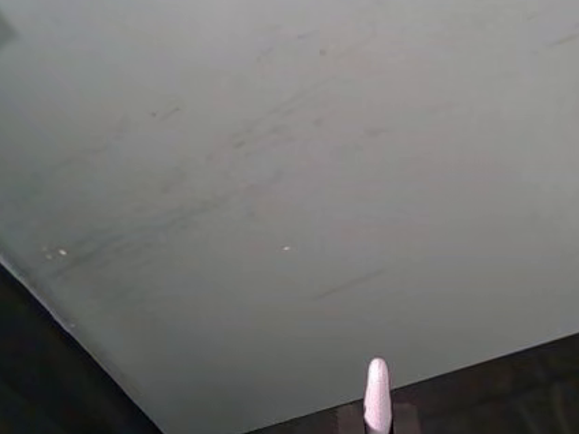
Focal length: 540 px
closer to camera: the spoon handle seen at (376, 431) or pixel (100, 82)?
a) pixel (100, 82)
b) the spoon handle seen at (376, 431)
b
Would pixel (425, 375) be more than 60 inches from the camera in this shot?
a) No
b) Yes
a
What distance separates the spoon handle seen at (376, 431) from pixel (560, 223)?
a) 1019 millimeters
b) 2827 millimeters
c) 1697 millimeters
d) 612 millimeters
d
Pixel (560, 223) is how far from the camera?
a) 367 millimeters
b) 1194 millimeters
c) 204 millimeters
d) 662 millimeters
d
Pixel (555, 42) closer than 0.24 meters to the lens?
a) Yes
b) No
b
